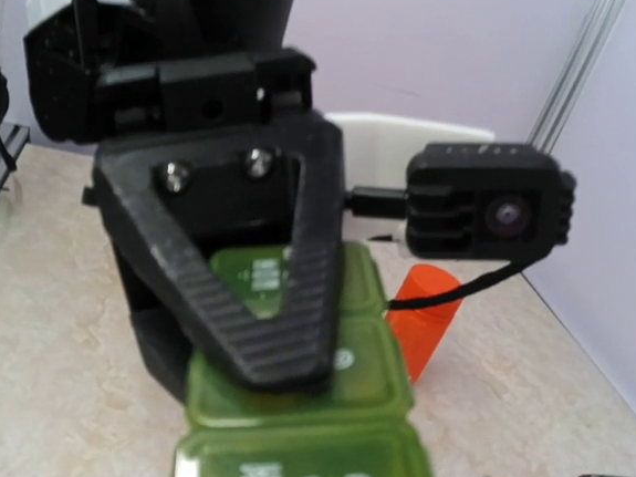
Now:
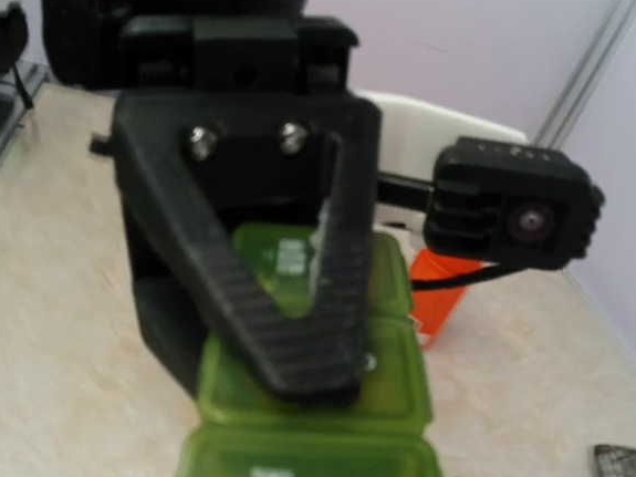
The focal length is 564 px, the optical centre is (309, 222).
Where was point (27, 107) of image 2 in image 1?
[10, 170]
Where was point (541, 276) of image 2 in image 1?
[522, 308]
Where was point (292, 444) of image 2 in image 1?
moved
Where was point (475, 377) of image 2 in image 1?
[456, 416]
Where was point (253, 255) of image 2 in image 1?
moved
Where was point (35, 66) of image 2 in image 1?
[17, 128]
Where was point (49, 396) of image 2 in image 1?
[36, 451]
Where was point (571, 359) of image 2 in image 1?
[553, 392]
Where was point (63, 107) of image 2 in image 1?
[46, 168]
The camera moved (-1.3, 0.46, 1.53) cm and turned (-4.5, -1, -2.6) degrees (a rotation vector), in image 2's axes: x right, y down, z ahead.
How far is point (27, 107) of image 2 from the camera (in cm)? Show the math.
In image 1: (10, 170)
Lens distortion: too large to triangulate
Estimated depth ≈ 55.7 cm
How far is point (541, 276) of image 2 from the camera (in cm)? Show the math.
In image 1: (522, 308)
Lens distortion: too large to triangulate
Estimated depth ≈ 70.5 cm
